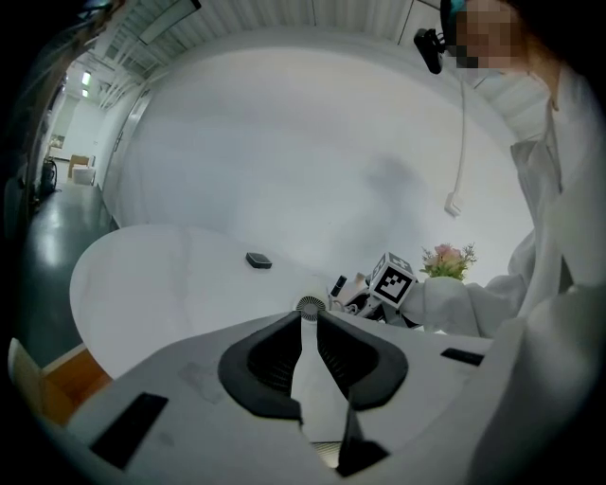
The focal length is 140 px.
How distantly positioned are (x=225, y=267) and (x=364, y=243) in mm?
516

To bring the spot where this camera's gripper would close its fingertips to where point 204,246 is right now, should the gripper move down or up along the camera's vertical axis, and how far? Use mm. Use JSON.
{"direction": "up", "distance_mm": 41}

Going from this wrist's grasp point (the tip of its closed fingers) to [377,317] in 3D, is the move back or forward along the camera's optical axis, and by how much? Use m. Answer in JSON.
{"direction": "forward", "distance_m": 0.132}

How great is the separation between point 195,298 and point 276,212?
19.04 inches

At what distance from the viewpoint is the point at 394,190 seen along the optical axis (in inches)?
21.40

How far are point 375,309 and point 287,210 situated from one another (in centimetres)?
50.3

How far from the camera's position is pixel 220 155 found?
0.63 meters

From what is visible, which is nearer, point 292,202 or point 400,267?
point 400,267

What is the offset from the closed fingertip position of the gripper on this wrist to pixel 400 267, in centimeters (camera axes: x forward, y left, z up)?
(11.0, -15.4, 1.0)

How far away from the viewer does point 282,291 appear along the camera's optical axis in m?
0.35

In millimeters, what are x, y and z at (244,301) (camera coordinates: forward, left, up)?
(251, 118, -114)

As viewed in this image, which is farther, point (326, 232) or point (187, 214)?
point (187, 214)

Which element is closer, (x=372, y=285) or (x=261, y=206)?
(x=372, y=285)

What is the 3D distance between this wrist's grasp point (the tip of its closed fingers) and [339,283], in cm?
35.8

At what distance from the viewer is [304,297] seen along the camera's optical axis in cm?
26.0

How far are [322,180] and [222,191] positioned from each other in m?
0.49

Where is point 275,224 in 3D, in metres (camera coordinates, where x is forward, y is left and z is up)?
(0.623, 0.137, 0.083)

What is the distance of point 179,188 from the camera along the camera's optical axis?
68.4 centimetres

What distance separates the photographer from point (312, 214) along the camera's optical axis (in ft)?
1.96

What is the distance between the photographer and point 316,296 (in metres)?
0.26

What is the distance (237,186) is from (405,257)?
851 mm

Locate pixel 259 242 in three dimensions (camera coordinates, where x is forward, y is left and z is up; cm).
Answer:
(64.1, 21.2, 0.3)

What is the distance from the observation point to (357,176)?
559mm

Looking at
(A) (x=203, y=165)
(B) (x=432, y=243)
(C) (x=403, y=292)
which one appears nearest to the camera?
(C) (x=403, y=292)

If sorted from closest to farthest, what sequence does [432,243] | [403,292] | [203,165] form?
1. [403,292]
2. [432,243]
3. [203,165]

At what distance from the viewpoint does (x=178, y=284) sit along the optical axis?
196 millimetres

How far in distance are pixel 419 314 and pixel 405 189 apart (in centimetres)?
53.7
